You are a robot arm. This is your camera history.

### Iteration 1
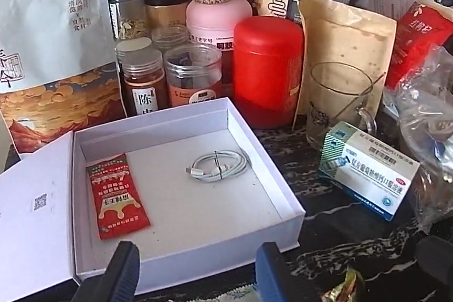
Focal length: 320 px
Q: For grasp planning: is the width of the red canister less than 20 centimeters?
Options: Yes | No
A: Yes
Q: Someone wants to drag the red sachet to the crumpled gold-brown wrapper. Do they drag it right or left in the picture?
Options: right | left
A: right

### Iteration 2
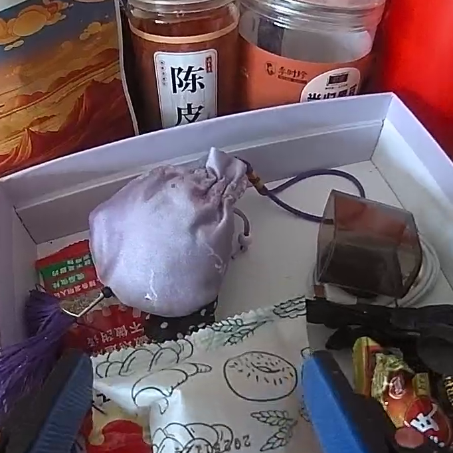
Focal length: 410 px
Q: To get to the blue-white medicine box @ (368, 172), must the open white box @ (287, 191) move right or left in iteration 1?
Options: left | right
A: right
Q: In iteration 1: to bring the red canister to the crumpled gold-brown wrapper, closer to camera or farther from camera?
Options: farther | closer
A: closer
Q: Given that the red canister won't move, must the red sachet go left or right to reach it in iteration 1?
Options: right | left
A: right
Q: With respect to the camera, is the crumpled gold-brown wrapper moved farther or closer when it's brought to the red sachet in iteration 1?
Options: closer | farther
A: farther
